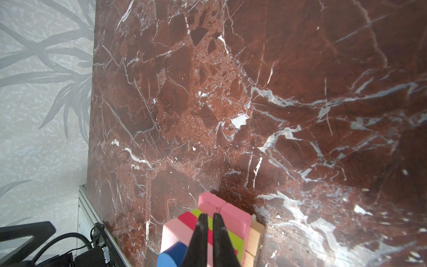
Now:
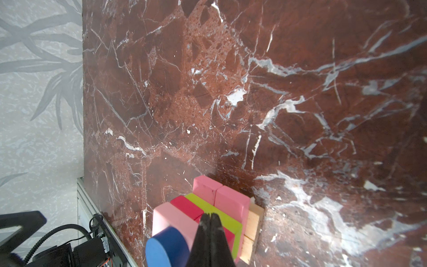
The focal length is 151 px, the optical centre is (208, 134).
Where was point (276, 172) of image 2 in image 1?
[276, 192]
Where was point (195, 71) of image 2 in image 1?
[202, 94]
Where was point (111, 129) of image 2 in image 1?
[118, 140]
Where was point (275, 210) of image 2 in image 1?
[275, 228]
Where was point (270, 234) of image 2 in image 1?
[270, 250]
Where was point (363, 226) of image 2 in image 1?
[354, 246]
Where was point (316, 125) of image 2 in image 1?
[311, 152]
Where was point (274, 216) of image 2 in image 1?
[274, 233]
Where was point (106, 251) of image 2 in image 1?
[106, 261]
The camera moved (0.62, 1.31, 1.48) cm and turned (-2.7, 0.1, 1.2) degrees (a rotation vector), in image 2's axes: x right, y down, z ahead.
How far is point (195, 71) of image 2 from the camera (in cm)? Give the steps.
Match in image 1: (202, 94)
Lens distortion: small
Corrected for the turn = (202, 94) rotated by (2.7, -0.1, -1.2) degrees = (201, 86)
Shift in y = 86 - 71 = 15 px
Pixels from centre = 86 - 134 = -48 px
Depth = (focal length * move down - pixels from centre * move ahead) / shift = (151 * 1.31 - (-48) * 1.48) / 15 = (197.81 - (-71.04)) / 15 = 268.85 / 15 = 17.9 cm
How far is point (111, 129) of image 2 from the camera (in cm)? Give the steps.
Match in image 1: (118, 140)
Lens distortion: small
Corrected for the turn = (118, 140) rotated by (2.7, -0.1, -1.2) degrees = (118, 135)
Shift in x = 118 - 111 = 7 px, too small to triangulate
Estimated depth ≈ 35.7 cm
